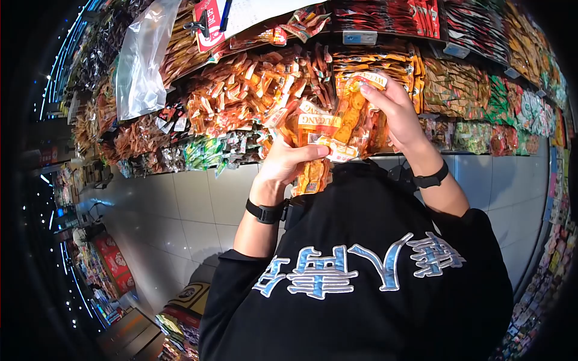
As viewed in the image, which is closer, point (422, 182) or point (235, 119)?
point (422, 182)

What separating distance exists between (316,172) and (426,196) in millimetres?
216

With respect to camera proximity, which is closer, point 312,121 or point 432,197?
point 312,121

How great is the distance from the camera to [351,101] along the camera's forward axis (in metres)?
0.248

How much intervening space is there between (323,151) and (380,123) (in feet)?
0.357

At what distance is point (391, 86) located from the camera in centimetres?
23.5

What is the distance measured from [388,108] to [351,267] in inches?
8.44

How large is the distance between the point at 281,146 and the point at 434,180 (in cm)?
25.5

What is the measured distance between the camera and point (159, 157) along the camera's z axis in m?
1.021

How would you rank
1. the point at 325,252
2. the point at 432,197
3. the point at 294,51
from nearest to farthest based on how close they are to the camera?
the point at 325,252
the point at 432,197
the point at 294,51

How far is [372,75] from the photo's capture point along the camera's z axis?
238 millimetres

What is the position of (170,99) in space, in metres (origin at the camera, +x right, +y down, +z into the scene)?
(-0.557, -0.341, 0.594)

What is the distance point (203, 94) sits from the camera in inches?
21.38

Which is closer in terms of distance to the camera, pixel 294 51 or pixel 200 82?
pixel 294 51

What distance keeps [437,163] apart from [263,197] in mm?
302

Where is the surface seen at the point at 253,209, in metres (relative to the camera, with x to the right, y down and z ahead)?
(-0.086, 0.054, 0.323)

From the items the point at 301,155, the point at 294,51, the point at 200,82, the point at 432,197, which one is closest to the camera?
the point at 301,155

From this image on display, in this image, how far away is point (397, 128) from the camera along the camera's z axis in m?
0.231

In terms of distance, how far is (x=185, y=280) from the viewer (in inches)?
78.55

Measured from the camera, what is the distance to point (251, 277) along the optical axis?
10.73 inches

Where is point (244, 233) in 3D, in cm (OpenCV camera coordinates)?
(-11.0, 10.4, 33.8)

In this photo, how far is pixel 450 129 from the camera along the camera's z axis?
0.676 m

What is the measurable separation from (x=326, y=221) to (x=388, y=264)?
0.403 ft
